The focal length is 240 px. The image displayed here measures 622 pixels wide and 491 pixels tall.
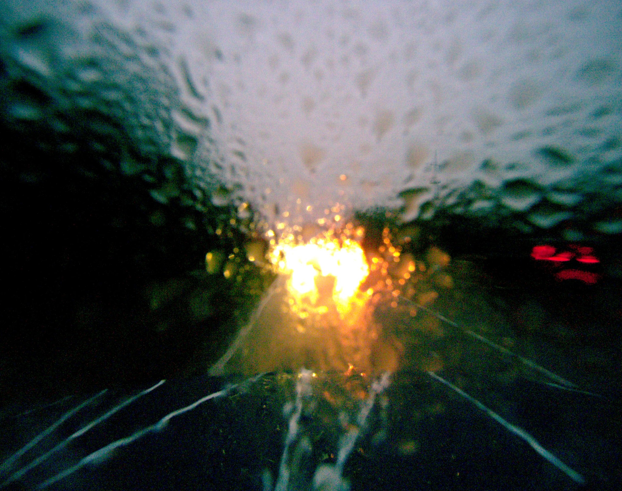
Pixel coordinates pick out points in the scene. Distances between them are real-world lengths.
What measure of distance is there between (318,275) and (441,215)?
29.3 metres

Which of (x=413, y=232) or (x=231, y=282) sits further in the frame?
(x=413, y=232)

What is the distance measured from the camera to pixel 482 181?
55250 mm

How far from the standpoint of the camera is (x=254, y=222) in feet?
114

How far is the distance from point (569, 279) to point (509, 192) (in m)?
25.0

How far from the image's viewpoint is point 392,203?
64217 mm

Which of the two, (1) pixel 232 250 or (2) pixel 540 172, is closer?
(1) pixel 232 250

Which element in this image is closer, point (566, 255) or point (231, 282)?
point (566, 255)

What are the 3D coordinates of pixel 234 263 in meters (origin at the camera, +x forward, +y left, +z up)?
(21.85, 7.03, -1.65)

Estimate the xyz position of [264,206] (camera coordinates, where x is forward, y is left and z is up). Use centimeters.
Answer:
(7663, 1492, 1238)

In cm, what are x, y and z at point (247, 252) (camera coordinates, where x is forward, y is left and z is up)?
(2737, 738, -83)

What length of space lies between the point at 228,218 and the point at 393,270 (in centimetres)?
1727

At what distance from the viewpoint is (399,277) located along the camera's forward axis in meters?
11.3

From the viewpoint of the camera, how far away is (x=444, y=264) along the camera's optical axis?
17.1 meters

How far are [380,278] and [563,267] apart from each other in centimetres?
590

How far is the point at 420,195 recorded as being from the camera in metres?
35.5

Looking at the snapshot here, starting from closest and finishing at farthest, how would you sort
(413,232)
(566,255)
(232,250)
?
1. (566,255)
2. (232,250)
3. (413,232)

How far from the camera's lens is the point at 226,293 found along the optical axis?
9.19 metres

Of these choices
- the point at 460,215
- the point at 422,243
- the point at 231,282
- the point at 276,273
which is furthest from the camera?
the point at 422,243

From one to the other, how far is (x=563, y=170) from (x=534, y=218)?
675 inches

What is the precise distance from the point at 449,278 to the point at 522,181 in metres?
22.5

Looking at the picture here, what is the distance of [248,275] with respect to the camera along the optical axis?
15.5m

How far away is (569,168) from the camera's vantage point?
94.3 ft
